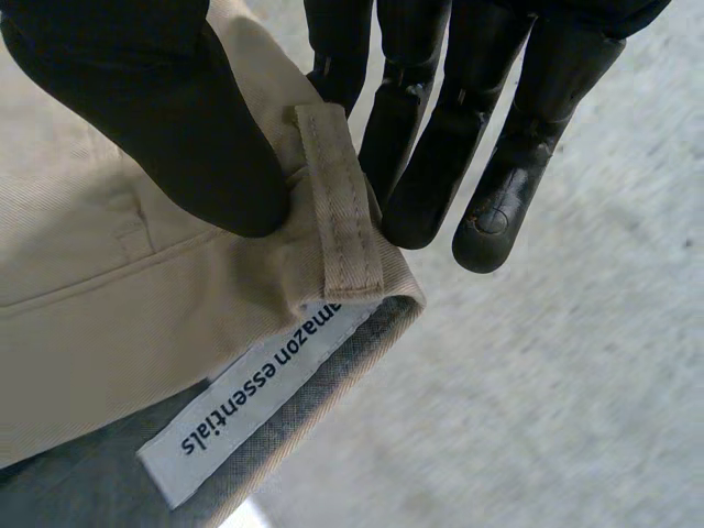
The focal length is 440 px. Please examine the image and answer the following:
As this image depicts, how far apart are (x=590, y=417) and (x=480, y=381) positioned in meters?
0.124

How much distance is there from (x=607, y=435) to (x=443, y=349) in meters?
0.199

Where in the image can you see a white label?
(259, 396)

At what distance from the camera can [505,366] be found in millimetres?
505

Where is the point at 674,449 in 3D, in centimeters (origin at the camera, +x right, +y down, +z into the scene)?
(35.3, 20.4, 46.4)

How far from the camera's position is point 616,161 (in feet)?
1.703

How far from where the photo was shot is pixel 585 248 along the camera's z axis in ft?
1.673

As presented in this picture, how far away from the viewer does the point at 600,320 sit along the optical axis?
496 mm

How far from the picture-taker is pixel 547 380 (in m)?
0.495

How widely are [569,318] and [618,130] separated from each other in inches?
9.40

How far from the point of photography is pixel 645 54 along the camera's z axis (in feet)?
1.745

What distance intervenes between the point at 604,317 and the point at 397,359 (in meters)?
0.243

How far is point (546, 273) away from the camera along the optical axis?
513 mm

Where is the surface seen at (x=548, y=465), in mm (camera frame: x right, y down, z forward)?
(225, 231, 482)

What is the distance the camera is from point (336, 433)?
20.62 inches
